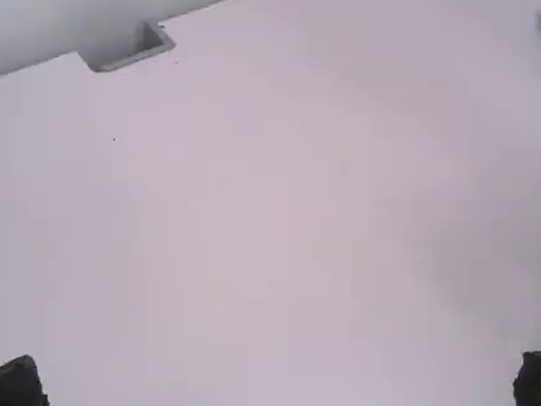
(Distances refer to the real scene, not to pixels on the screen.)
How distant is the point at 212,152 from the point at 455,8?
307mm

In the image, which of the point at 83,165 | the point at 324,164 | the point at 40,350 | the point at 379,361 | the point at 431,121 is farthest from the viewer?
the point at 431,121

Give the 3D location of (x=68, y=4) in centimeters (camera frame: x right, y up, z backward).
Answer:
(-14.3, 14.0, -34.7)

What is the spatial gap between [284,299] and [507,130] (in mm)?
237

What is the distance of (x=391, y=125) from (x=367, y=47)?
0.090 metres

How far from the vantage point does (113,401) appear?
0.225 meters

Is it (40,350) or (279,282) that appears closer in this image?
(40,350)

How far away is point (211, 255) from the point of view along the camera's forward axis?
27.6 cm

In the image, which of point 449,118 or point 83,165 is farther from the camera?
point 449,118

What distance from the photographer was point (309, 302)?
269mm

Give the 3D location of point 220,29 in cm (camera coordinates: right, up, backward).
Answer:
(-4.0, 13.9, -39.3)

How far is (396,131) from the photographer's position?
357mm

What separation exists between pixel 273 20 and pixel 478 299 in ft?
0.893

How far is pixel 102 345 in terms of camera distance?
23.9cm

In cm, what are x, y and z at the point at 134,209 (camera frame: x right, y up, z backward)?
(-7.8, -0.4, -28.5)

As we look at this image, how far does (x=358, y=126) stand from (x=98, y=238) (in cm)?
19.3

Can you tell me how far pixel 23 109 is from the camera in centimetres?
31.4

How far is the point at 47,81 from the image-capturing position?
0.331m

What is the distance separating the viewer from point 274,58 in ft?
1.254

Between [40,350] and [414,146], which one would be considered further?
[414,146]

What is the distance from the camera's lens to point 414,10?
45.5cm

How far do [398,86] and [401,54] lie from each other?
4.2 cm

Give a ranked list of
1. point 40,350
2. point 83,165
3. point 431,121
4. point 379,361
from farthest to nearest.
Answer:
point 431,121, point 83,165, point 379,361, point 40,350
